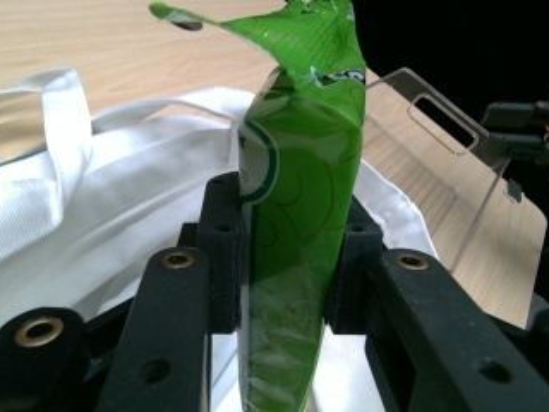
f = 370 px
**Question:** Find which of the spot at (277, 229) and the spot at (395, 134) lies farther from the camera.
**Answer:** spot at (395, 134)

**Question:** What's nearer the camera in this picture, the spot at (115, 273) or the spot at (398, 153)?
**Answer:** spot at (115, 273)

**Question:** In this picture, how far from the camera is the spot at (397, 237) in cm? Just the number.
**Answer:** 24.3

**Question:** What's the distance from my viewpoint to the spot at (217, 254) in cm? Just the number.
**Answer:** 8.1

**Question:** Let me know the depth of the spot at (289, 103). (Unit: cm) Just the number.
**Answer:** 6.5

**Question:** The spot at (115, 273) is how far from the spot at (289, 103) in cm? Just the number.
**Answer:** 16.7

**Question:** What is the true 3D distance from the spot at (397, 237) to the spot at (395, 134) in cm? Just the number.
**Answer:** 30.6

